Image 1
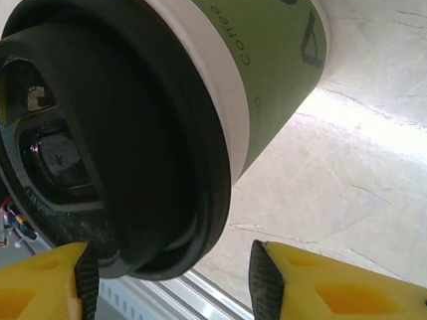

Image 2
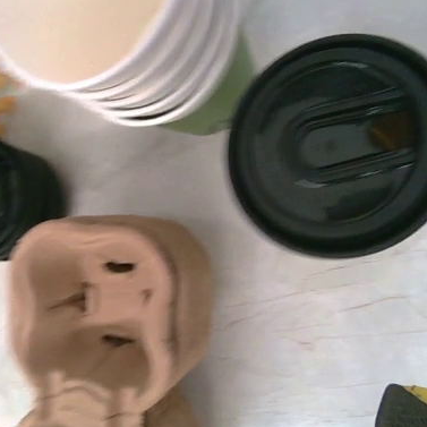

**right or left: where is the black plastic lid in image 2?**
right

